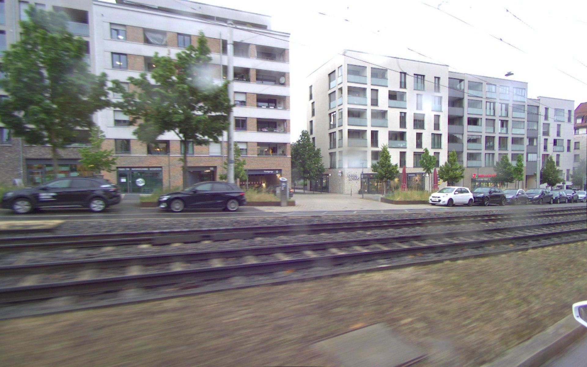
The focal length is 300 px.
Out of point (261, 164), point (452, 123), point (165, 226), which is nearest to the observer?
point (165, 226)

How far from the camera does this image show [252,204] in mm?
18418

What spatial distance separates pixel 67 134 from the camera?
16783 mm

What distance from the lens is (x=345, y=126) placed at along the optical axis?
42063 millimetres

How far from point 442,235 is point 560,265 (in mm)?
3565

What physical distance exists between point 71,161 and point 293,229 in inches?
1211

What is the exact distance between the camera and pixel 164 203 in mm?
14153

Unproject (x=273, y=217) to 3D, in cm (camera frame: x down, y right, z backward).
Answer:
(124, -91, -1205)

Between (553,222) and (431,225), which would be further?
(553,222)

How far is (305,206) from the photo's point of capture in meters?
18.2

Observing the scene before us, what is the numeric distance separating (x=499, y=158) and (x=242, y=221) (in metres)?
47.1

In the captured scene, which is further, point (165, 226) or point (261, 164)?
point (261, 164)

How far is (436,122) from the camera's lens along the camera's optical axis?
48529 millimetres

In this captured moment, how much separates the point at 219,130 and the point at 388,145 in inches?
1320

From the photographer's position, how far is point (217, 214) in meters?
13.5

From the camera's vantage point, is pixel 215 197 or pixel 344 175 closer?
pixel 215 197

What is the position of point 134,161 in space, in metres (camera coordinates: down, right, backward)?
(-2.50, -17.33, -32.43)

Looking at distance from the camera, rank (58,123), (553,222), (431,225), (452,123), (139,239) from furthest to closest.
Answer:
(452,123) → (58,123) → (553,222) → (431,225) → (139,239)

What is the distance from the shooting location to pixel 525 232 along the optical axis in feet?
31.8

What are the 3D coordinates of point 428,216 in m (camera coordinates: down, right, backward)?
(1.31, 5.95, -13.44)

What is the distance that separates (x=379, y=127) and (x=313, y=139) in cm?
1128

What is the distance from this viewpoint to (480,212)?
1550 cm

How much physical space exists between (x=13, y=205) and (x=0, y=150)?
77.0 feet
